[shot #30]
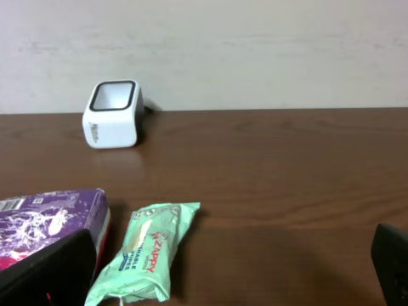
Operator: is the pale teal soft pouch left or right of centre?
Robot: left
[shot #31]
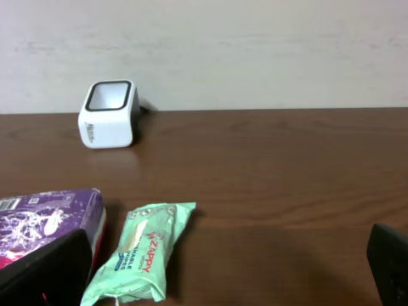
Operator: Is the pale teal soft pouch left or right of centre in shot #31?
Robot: left
